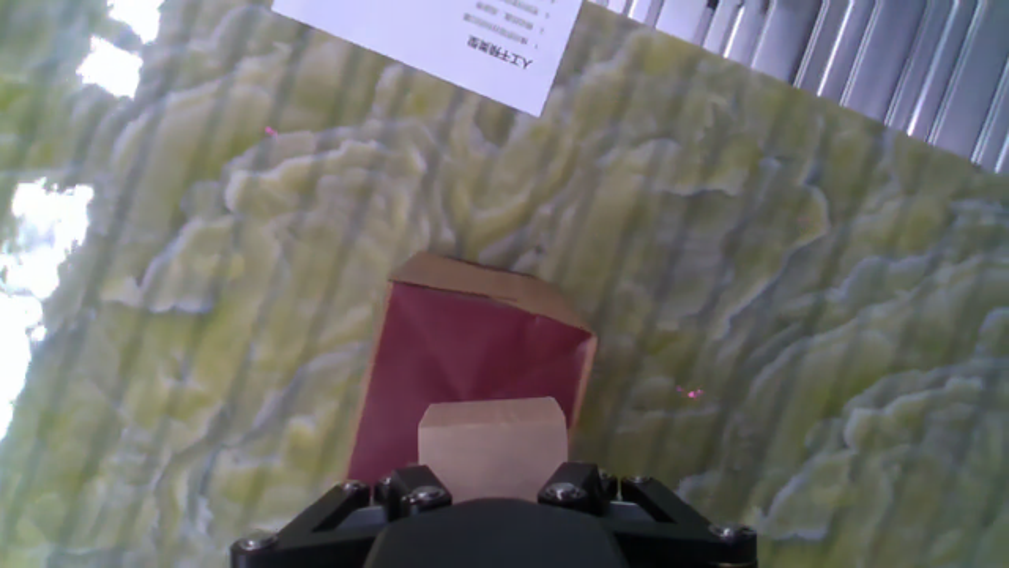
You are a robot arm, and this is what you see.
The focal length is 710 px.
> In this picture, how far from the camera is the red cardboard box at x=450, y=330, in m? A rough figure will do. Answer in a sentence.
From the lens, the red cardboard box at x=450, y=330 is about 0.32 metres away.
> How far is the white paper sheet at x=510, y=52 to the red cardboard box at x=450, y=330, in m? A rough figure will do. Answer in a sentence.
The 3D distance between the white paper sheet at x=510, y=52 and the red cardboard box at x=450, y=330 comes to 0.28 metres.
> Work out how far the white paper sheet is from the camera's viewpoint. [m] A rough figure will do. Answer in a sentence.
The camera sees the white paper sheet at a depth of 0.52 metres.
